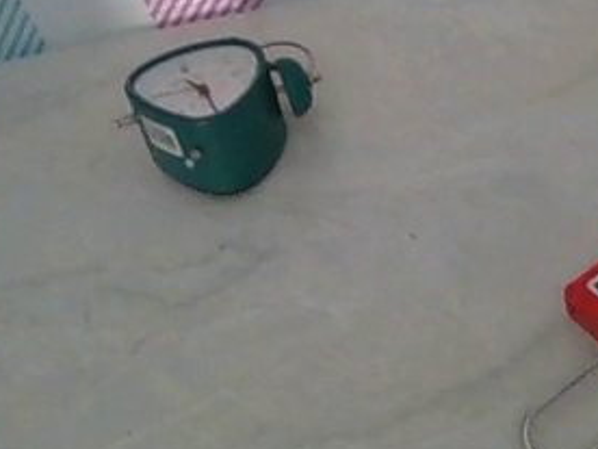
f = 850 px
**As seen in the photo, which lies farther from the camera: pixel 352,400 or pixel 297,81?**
pixel 297,81

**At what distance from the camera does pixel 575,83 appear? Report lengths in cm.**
roughly 48.0 cm

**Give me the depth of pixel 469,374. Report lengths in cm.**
roughly 37.8 cm

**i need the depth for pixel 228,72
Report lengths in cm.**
roughly 49.4 cm

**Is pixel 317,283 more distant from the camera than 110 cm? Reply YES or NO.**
NO

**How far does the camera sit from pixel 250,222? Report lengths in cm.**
roughly 48.1 cm

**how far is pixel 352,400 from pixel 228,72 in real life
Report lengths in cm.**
roughly 20.7 cm

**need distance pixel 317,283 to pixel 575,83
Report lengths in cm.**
roughly 19.3 cm

